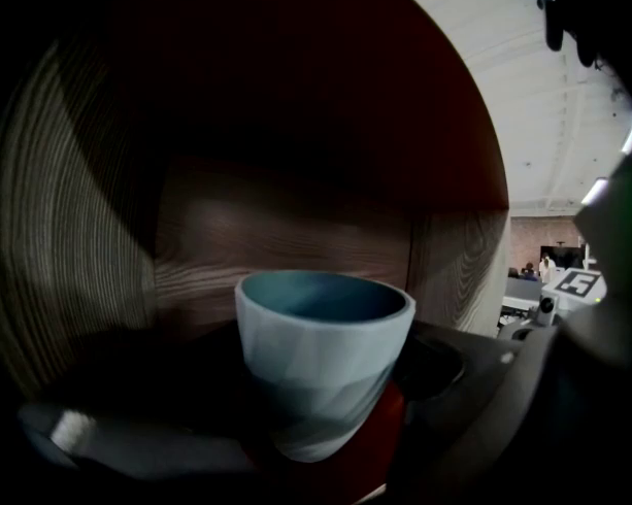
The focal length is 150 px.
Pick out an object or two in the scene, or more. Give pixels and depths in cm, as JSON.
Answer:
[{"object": "pale grey-blue cup", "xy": [317, 372], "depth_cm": 5.6}]

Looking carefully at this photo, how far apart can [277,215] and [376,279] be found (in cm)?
14.0

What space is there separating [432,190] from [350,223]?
0.085 meters

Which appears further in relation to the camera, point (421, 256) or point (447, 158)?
point (421, 256)

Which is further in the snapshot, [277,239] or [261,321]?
[277,239]

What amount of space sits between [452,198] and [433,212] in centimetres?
6.2

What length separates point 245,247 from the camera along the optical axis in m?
0.111

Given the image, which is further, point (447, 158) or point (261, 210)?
point (261, 210)

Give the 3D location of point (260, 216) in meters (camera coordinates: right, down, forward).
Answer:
(-0.043, -0.028, 0.115)

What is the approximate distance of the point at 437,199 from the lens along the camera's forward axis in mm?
132

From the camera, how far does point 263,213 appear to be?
0.380ft

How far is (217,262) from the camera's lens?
0.334ft

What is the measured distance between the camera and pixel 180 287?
9.1 centimetres

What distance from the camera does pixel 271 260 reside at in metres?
0.122

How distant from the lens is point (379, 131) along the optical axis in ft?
0.209

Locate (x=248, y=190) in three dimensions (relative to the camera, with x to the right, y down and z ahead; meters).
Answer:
(-0.052, -0.048, 0.110)

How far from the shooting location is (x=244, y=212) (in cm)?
10.9

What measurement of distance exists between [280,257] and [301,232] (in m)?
0.028
